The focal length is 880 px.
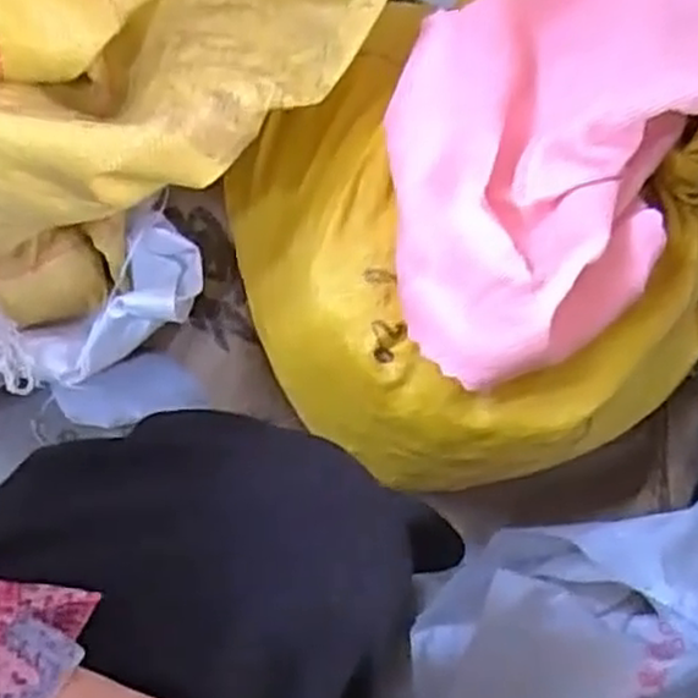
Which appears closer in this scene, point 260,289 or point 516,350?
point 516,350

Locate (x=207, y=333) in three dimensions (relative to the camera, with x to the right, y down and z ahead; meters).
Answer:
(-0.094, -0.011, 0.573)

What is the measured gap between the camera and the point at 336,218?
48.6 cm

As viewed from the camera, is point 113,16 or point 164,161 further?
point 113,16

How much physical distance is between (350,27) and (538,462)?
0.835 ft

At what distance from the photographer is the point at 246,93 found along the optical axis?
1.396ft

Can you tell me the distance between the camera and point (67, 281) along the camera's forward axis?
56.2 cm

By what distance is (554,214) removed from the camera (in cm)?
47.0

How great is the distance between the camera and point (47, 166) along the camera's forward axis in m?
0.398

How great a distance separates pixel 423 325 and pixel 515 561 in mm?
233

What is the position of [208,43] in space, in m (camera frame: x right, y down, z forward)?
(-0.072, -0.157, 0.445)

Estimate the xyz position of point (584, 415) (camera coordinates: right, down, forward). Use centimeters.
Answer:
(11.7, 3.3, 46.0)

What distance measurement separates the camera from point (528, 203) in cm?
47.5

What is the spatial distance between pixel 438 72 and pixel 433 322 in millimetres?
144

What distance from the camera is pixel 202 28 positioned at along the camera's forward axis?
1.486 feet

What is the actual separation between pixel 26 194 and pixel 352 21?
195 millimetres

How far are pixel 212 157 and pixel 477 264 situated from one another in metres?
0.142

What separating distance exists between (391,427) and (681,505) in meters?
0.185

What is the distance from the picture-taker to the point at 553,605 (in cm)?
59.4

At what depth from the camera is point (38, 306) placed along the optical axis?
56.1 cm

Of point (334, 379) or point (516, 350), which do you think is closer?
point (516, 350)
